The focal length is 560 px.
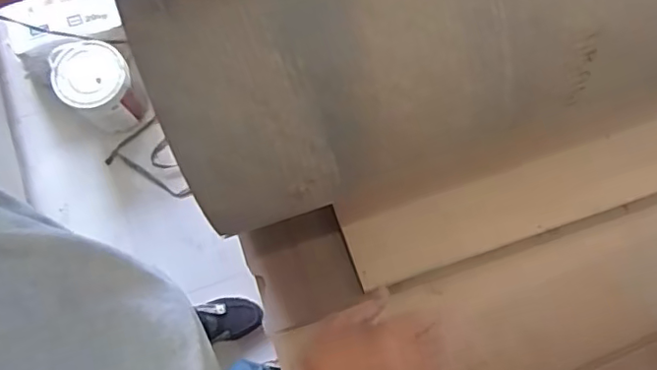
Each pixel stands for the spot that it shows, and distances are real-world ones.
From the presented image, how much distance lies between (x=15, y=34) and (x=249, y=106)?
50.10 inches

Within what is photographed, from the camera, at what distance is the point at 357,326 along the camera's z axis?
50.3 centimetres

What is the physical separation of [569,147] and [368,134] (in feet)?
1.177

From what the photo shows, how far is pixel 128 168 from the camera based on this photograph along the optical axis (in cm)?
149.5

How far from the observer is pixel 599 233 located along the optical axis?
674 millimetres

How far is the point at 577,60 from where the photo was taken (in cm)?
44.1

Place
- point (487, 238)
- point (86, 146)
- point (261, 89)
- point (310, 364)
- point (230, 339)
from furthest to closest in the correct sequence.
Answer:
point (86, 146) → point (230, 339) → point (487, 238) → point (310, 364) → point (261, 89)

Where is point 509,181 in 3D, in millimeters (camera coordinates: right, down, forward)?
(213, -4, 653)

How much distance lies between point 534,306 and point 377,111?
37.6 cm

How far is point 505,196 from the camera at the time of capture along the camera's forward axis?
64.7 centimetres

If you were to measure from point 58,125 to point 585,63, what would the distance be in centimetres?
139.6

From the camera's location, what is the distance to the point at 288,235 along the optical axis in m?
0.669

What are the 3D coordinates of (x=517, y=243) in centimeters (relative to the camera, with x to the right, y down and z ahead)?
(22.1, 6.8, 64.9)

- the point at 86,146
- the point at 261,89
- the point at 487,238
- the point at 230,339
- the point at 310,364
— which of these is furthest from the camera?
the point at 86,146

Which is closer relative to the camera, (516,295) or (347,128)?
(347,128)

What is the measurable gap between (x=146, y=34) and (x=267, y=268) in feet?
1.200

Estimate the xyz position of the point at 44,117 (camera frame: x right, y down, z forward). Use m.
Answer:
(-0.757, -0.180, 1.486)

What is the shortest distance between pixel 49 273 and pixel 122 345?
71 millimetres

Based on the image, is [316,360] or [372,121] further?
[316,360]

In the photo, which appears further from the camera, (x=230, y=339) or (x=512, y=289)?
(x=230, y=339)

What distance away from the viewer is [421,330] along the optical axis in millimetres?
493

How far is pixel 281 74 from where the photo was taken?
15.09 inches

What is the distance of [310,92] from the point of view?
393 mm
